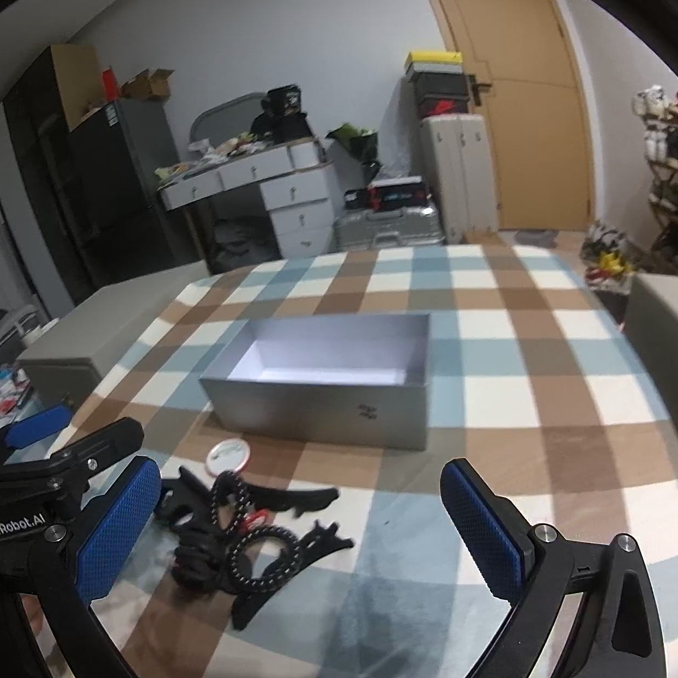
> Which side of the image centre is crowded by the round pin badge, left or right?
left
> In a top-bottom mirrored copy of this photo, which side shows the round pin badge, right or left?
left
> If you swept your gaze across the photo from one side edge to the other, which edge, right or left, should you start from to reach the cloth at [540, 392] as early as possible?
right
